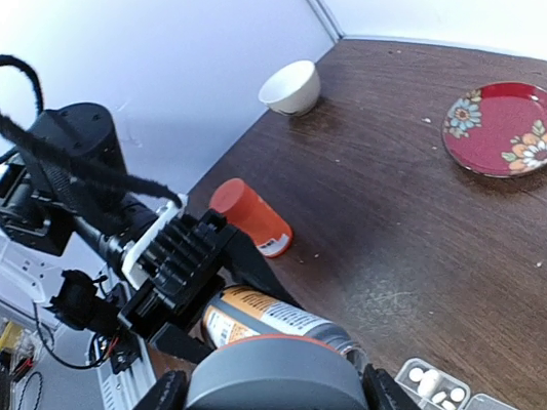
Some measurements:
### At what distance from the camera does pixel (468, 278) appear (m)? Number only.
0.289

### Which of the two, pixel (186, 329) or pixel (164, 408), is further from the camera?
pixel (186, 329)

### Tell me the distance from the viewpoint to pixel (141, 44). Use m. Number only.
0.593

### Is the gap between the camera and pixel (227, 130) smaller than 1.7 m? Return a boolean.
true

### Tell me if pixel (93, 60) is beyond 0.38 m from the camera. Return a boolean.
true

